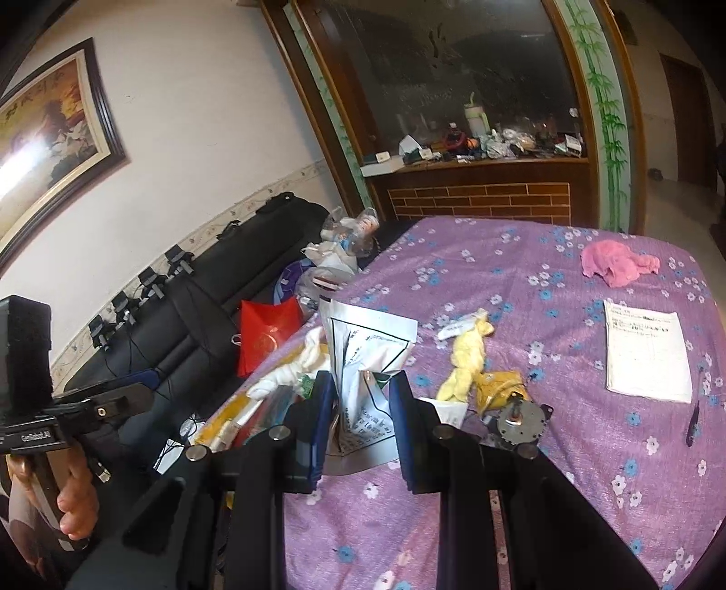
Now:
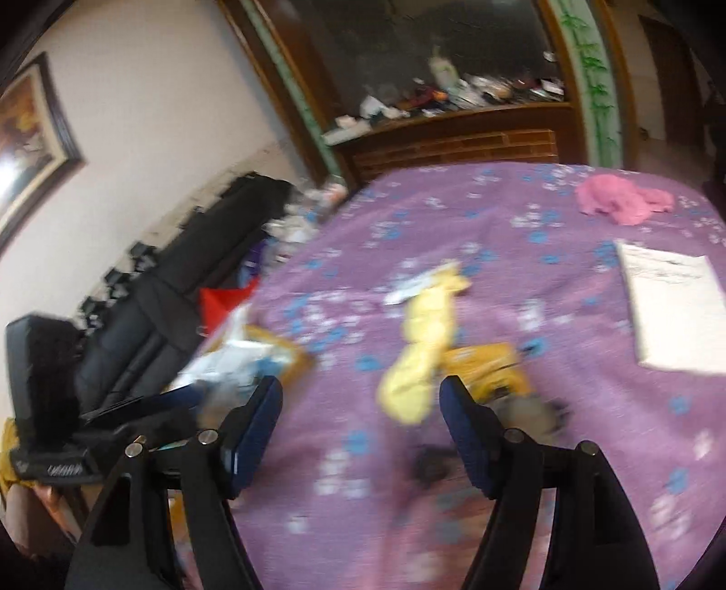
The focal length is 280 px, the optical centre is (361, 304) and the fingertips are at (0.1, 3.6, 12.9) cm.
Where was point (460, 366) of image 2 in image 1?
[489, 384]
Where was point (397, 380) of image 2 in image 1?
[448, 392]
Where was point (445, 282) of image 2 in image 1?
[480, 326]
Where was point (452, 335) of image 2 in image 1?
[483, 363]
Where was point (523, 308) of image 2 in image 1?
[530, 348]
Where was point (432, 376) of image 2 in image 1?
[472, 391]
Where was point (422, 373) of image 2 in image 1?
[467, 388]
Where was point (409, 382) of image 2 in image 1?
[457, 394]
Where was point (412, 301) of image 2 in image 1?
[457, 339]
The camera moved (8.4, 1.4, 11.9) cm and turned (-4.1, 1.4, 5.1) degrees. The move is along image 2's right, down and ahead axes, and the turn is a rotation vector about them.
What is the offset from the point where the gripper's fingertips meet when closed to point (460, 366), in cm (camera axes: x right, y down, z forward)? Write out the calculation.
In image 1: (489, 384)
Lens distortion: too large to triangulate
Depth by eye ~ 21.6 cm
Right of the camera ~ 8.2 cm
Down from the camera ~ 5.1 cm
Offset = (right, down, depth) - fingertips = (8.2, 5.1, 21.6) - (0.1, 3.6, 12.9) = (8.1, 1.5, 8.7) cm
Would the fingertips close on that exact spot? no
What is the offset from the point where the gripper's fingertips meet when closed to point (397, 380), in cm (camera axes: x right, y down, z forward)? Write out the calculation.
In image 1: (448, 392)
Lens distortion: too large to triangulate
Depth by eye ~ 25.3 cm
Right of the camera ~ 3.4 cm
Down from the camera ~ 7.0 cm
Offset = (right, down, depth) - fingertips = (3.4, 7.0, 25.3) - (0.1, 3.6, 12.9) = (3.3, 3.4, 12.4) cm
Would the fingertips close on that exact spot? no
